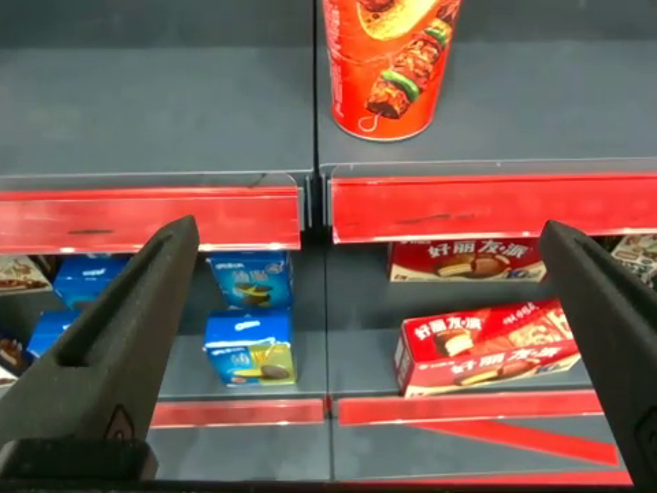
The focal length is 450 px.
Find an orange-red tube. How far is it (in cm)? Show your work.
Pixel: (382, 69)
Edge pixels: (331, 70), (444, 70)
Size in pixels = 444 - 331 = 113 px
Actual size ≈ 6.7 cm
Depth = focal length * actual size / size in pixels = 450 * 6.7 / 113 = 26.7 cm
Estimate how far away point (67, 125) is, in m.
0.29
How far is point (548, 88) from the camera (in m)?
0.32
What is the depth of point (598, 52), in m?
0.34
